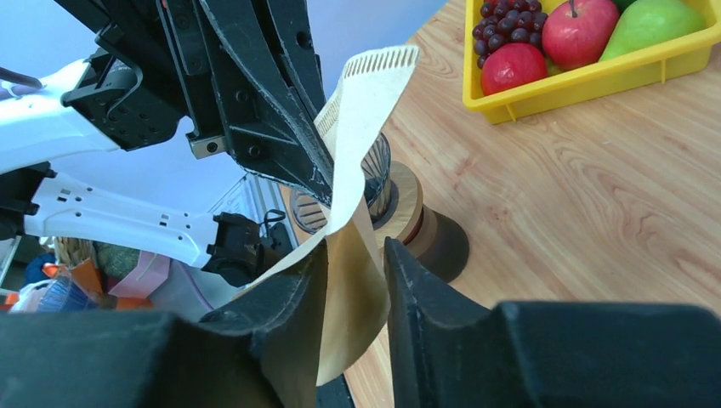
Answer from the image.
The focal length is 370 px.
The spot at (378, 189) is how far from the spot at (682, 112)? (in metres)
I'd say 0.327 m.
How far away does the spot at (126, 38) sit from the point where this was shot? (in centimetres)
That's 23.9 cm.
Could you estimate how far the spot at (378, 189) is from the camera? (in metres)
Roughly 0.295 m from the viewpoint.
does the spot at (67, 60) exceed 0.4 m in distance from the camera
Yes.
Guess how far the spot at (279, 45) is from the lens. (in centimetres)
Close to 16.6 cm.
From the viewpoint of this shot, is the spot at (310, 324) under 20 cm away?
Yes.
